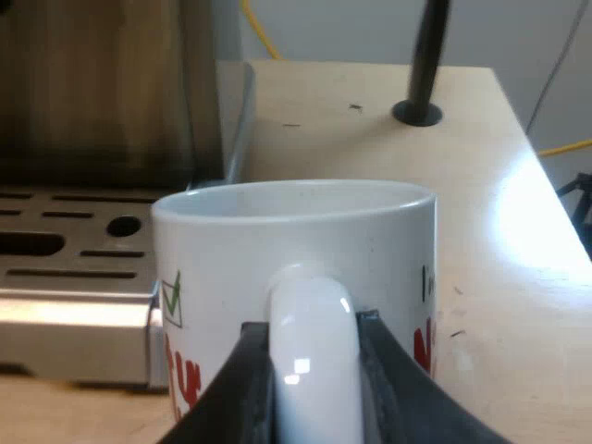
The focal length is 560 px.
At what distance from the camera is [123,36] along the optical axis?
1.051 ft

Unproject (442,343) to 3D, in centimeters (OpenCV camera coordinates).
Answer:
(8.5, 6.9, 34.9)

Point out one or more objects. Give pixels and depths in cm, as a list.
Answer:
- drip tray (74, 240): 32.4 cm
- black post (421, 55): 52.4 cm

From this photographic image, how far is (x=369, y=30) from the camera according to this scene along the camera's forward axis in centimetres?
108.0

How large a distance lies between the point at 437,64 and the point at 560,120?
71.4 cm

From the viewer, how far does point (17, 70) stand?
334 mm

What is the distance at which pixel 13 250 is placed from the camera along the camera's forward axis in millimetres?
327

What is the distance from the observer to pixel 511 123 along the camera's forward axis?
1.852 ft

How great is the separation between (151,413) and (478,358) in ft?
0.63

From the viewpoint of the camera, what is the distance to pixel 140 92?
34.1 centimetres

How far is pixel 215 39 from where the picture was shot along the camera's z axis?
1.098 ft

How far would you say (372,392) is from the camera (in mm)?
87

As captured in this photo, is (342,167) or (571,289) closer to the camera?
(571,289)

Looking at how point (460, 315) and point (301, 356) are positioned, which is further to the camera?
point (460, 315)

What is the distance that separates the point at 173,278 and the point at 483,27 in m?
0.99

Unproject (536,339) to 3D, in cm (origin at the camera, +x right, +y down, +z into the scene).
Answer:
(14.5, 6.7, 35.4)

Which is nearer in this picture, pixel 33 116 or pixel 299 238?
pixel 299 238

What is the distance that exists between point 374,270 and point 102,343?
0.644ft
